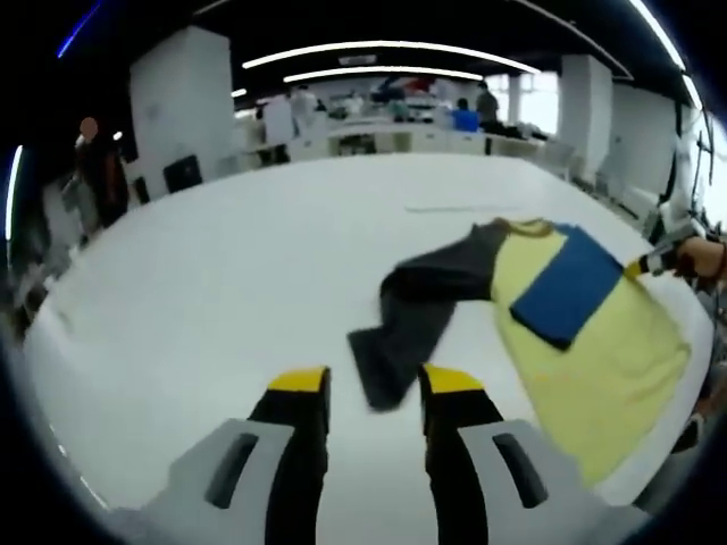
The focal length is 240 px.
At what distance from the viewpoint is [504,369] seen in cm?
18.6

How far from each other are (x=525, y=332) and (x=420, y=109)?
19.848ft

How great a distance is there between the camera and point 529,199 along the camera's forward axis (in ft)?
1.721

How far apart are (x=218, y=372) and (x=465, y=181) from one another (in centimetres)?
70.0

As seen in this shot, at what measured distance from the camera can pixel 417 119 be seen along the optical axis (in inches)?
192.82

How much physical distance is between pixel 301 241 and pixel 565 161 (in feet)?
9.062

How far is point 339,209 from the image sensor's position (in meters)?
0.490

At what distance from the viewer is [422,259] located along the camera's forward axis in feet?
0.962

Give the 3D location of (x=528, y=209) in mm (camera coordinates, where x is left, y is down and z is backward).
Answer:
(-366, -133, -470)

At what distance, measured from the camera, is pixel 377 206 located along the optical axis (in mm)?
492

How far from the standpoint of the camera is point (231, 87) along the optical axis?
2124mm

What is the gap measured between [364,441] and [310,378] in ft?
0.341

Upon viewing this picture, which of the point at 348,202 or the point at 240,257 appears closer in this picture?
the point at 240,257

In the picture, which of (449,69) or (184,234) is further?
(449,69)

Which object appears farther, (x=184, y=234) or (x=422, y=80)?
(x=422, y=80)

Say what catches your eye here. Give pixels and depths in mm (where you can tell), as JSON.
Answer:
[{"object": "blue sleeve", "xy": [565, 286], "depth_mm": 255}, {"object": "yellow garment", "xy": [591, 363]}, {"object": "dark sleeve", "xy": [398, 329], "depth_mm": 232}, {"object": "white table", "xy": [227, 295], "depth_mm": 291}]

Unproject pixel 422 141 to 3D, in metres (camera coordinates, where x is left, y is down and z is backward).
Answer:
(-0.476, -1.203, -2.074)

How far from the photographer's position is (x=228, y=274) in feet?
1.087
